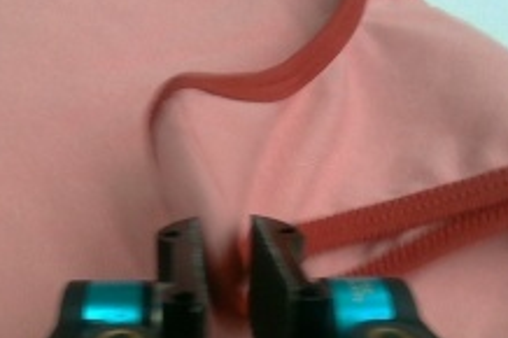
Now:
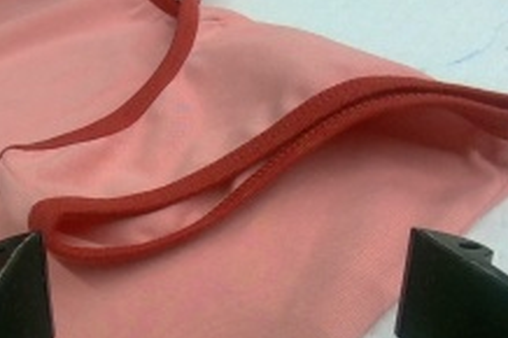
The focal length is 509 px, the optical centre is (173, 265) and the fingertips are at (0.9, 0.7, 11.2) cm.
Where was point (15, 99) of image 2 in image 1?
[122, 8]
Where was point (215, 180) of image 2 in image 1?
[391, 224]
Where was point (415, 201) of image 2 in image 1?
out of view
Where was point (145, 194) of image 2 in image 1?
[310, 224]
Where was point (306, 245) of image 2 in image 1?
out of view
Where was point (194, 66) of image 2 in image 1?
[360, 44]
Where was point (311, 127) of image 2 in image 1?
out of view
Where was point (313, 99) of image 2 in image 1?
out of view
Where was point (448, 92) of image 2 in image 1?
out of view
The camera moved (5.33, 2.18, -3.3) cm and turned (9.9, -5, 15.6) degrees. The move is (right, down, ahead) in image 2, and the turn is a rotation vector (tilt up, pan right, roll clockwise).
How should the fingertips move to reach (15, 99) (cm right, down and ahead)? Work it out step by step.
In image 1: (122, 8)
Lens distortion: small
Corrected for the turn = (122, 8) rotated by (-9.9, 5, -15.6) degrees = (117, 127)
Disparity in x = 117 - 15 = 102 px
Pixels from centre = 117 - 173 = -56 px
Depth = (focal length * move right - pixels from centre * move ahead) / disparity = (509 * 5.33 - (-56) * (-3.3)) / 102 = (2712.97 - 184.8) / 102 = 2528.17 / 102 = 24.8 cm
Right of the camera = (x - centre x) * depth / focal length = (15 - 173) * 24.8 / 509 = -7.7 cm
Down from the camera = (y - centre y) * depth / focal length = (99 - 265) * 24.8 / 509 = -8.1 cm
Offset = (right, down, depth) - fingertips = (-7.7, -8.1, 24.8) - (0.9, 0.7, 11.2) = (-8.6, -8.8, 13.6) cm
Would closing now pinch that exact spot? no
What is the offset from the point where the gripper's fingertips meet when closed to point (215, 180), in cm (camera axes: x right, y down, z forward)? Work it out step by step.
In image 1: (391, 224)
Lens distortion: small
Corrected for the turn = (391, 224) rotated by (-9.9, 5, -15.6) degrees = (435, 246)
Disparity in x = 435 - 215 = 220 px
Pixels from centre = 435 - 173 = 262 px
Depth = (focal length * move right - pixels from centre * move ahead) / disparity = (509 * 5.33 - 262 * (-3.3)) / 220 = (2712.97 - (-864.6)) / 220 = 3577.57 / 220 = 16.3 cm
Right of the camera = (x - centre x) * depth / focal length = (215 - 173) * 16.3 / 509 = 1.3 cm
Down from the camera = (y - centre y) * depth / focal length = (180 - 265) * 16.3 / 509 = -2.7 cm
Offset = (right, down, depth) - fingertips = (1.3, -2.7, 16.3) - (0.9, 0.7, 11.2) = (0.4, -3.4, 5.1) cm
Would closing now pinch that exact spot? no
